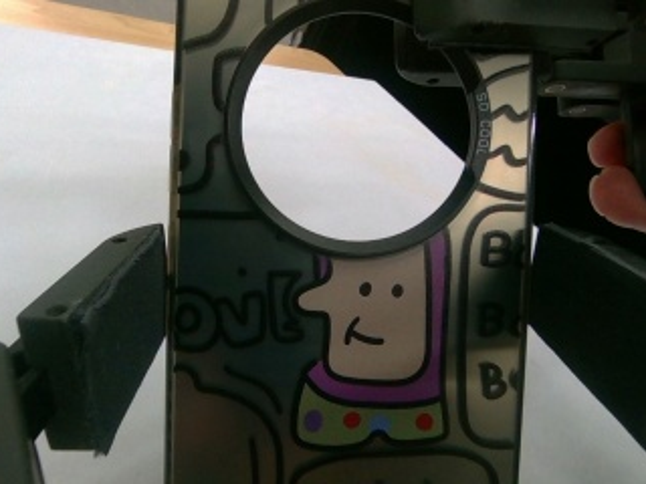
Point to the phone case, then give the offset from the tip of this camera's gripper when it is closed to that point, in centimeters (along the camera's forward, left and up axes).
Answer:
(350, 333), offset (-1.8, -0.2, -1.3)

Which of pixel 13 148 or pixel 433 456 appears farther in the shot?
pixel 13 148

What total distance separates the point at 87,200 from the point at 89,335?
163mm

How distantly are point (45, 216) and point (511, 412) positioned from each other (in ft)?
0.62

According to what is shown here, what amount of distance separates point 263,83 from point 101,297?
0.35m

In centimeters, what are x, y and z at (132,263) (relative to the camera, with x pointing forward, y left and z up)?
(7.5, 3.3, -0.4)

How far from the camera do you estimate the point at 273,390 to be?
9.5cm

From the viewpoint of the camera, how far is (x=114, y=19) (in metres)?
0.39

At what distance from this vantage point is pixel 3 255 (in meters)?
0.16

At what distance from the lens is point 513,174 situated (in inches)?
3.90

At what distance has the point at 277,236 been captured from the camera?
94 millimetres

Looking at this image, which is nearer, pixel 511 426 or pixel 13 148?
pixel 511 426

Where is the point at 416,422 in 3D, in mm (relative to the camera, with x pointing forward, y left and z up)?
(99, -21, -40)

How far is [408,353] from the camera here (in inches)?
3.84

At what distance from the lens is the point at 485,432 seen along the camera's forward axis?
0.10 m

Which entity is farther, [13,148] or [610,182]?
[13,148]

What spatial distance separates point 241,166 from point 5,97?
0.688ft

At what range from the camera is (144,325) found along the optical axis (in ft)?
0.28
